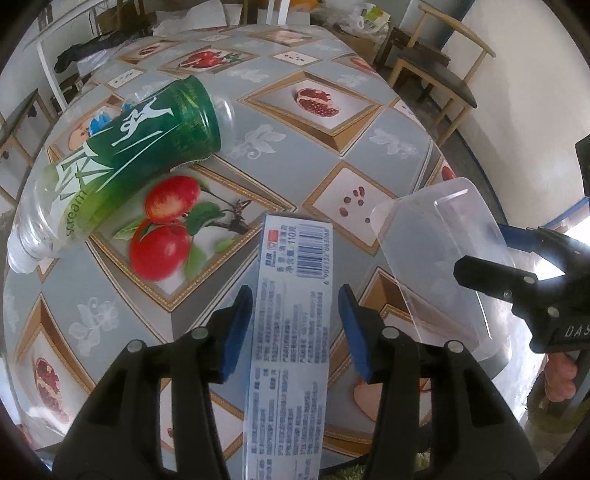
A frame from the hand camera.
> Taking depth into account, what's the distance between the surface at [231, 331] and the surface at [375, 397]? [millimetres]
117 millimetres
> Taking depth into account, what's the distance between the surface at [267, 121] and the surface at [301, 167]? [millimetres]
68 millimetres
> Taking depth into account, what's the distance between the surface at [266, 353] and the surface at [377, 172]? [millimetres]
178 millimetres
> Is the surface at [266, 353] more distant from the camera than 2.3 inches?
Yes
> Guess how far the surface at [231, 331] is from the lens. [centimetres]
8.1 centimetres
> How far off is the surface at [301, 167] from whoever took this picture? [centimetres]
18.8 centimetres
